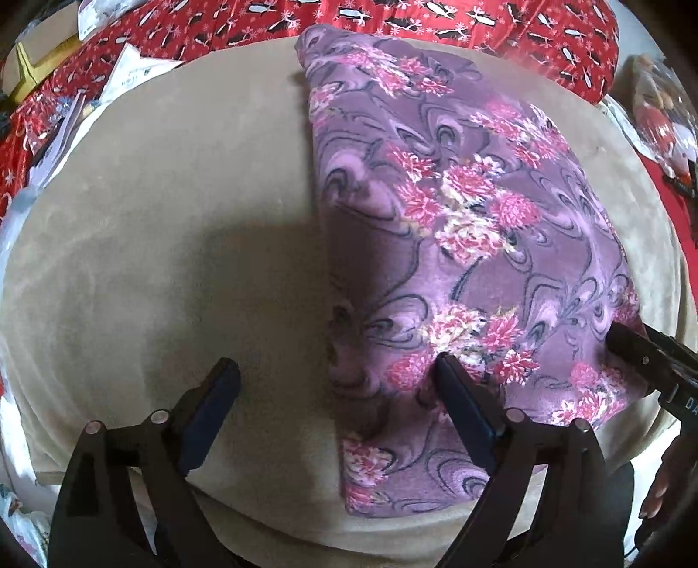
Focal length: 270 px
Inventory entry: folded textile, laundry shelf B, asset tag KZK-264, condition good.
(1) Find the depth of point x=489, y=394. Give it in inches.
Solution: approximately 2.9 inches
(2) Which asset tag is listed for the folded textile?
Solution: KZK-264
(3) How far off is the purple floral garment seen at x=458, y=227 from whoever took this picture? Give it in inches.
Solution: approximately 3.7 inches
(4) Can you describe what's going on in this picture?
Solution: Dark gripper fingers reach over a beige cloth-covered surface where a piece of patterned fabric is laid out, with red cloth and assorted items around the edges.
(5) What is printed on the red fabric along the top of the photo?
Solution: It has a repeating print of small black-and-white penguins with pale snowflake-like shapes.
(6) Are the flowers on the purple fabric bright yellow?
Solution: No, they're mostly pink.
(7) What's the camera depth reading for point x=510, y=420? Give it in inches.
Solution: approximately 2.4 inches
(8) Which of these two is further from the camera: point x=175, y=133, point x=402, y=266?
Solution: point x=175, y=133
